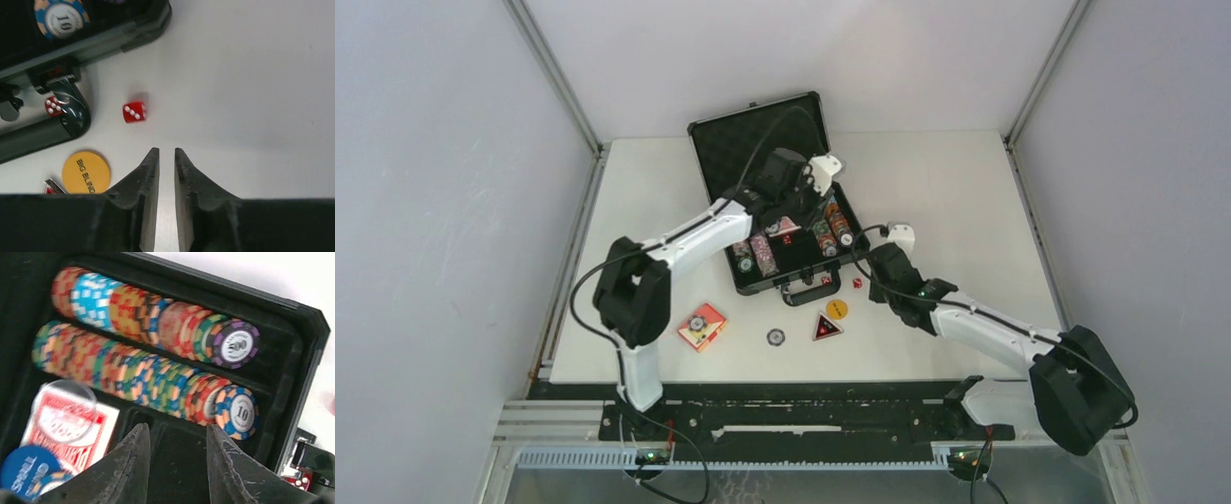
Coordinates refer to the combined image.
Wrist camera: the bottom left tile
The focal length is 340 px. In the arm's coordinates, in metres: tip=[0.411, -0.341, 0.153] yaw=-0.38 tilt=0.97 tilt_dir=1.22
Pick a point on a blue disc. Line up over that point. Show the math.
Blue disc: pixel (28, 468)
Going straight down, the gripper lands at: (186, 426)
Gap right in the image ≈ -0.121 m
Gap up in the image ≈ -0.031 m
Image right, in the arm's axes = (cos(yaw), sin(yaw)) = (cos(-0.38), sin(-0.38)) = (0.929, -0.371)
Image up, in the arm's axes = (-sin(yaw), cos(yaw)) = (0.371, 0.929)
Move = gap right · image right + gap up · image up = -0.121 · (0.929, -0.371) + (-0.031) · (0.371, 0.929) = (-0.124, 0.016) m
New position = tip + move = (0.411, -0.341) + (-0.124, 0.016) = (0.287, -0.325) m
Distance to move = √((-0.124)² + 0.016²) = 0.125 m
Already lined up (within 0.02 m)? 0.125 ≥ 0.02, so no
